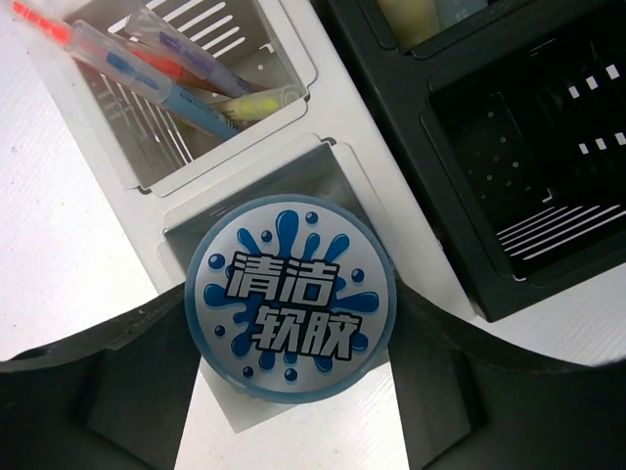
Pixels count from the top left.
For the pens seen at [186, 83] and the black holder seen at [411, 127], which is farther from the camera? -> The pens.
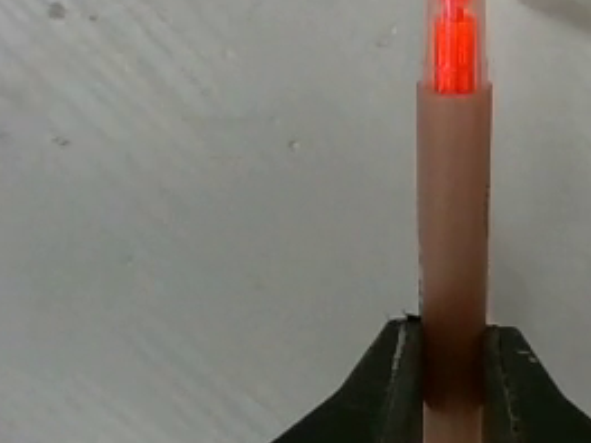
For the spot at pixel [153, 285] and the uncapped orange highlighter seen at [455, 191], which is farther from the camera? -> The spot at pixel [153, 285].
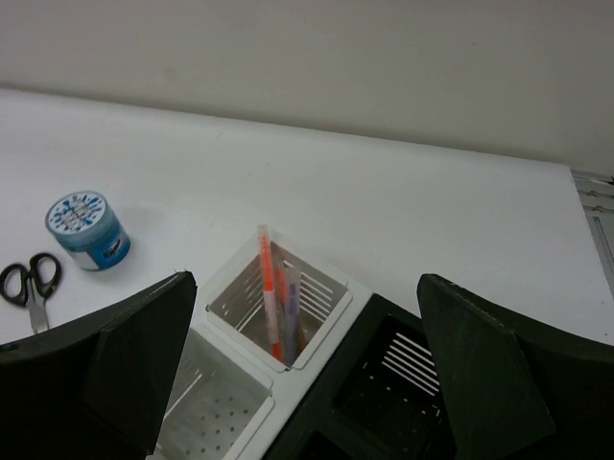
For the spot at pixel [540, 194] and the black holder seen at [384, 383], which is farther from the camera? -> The spot at pixel [540, 194].
